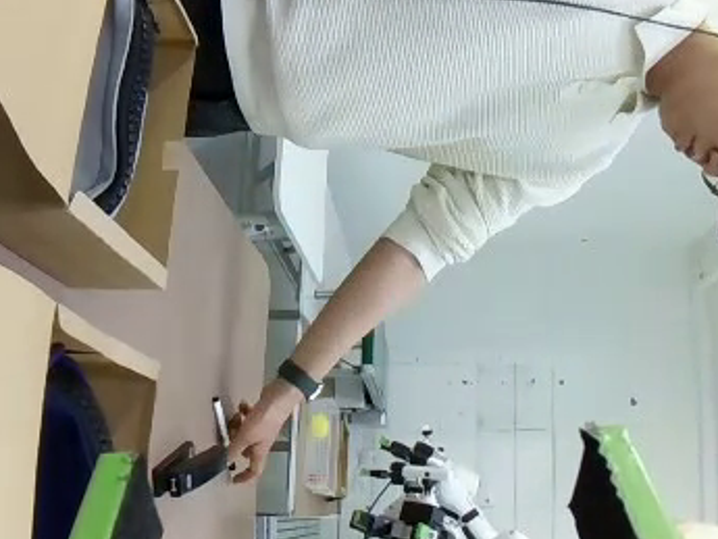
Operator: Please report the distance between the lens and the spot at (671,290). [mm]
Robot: 4408
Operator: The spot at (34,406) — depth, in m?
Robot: 0.379
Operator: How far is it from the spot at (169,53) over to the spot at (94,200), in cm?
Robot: 21.6
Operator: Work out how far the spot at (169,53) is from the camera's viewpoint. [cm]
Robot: 64.3
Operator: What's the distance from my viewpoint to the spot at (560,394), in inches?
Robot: 164.4
